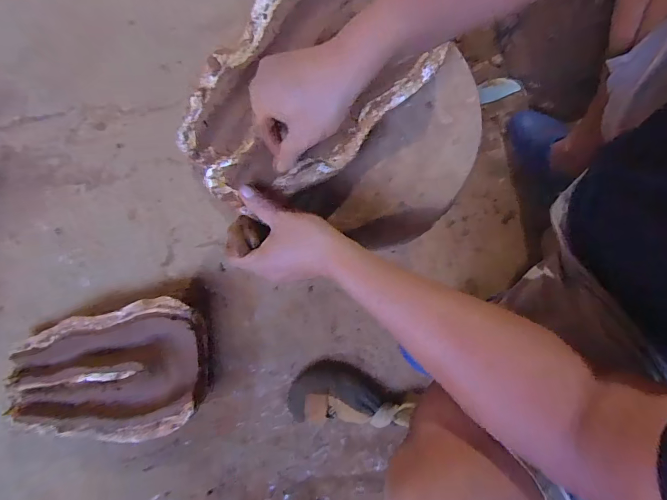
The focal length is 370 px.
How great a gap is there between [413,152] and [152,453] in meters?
0.68

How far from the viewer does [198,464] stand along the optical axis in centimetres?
65.5

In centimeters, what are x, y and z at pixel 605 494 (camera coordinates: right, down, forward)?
(15.9, 14.3, 20.3)

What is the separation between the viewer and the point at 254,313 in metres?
0.70

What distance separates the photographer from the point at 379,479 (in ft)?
2.06

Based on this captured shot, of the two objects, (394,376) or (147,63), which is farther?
(147,63)

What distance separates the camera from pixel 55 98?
0.87m

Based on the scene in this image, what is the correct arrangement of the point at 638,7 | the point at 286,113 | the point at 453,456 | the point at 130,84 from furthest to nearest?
the point at 130,84
the point at 638,7
the point at 286,113
the point at 453,456

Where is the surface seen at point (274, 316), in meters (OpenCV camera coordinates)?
(-0.110, 0.128, 0.704)

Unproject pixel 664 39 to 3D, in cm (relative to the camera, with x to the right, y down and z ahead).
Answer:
(36.9, -23.5, 38.9)

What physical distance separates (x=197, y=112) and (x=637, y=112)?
0.53 metres

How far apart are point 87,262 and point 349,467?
646 mm

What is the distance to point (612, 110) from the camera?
463mm

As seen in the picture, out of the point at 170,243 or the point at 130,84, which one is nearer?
the point at 170,243

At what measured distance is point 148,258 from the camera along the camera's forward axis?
0.76 metres

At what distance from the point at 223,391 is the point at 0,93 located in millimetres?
852

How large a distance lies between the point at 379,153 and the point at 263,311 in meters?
0.39

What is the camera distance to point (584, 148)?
597mm

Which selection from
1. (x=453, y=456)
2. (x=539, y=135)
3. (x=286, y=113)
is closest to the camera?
(x=453, y=456)

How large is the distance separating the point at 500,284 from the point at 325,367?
1.248 feet

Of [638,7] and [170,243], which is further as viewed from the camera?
[170,243]

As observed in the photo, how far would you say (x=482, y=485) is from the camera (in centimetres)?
25.0

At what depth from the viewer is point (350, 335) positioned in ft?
2.29
